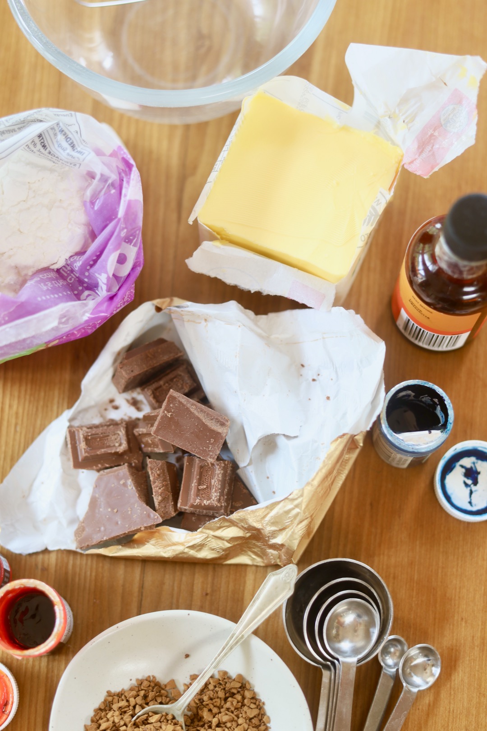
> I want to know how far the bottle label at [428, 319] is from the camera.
About 433 millimetres.
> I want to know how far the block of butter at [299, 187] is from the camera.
About 447 millimetres.
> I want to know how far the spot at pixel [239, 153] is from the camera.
About 444 millimetres.
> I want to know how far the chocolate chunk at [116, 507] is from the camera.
About 457 millimetres.
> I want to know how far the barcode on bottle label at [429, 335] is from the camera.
About 449 millimetres.
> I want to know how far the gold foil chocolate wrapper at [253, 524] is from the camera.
About 437 millimetres.
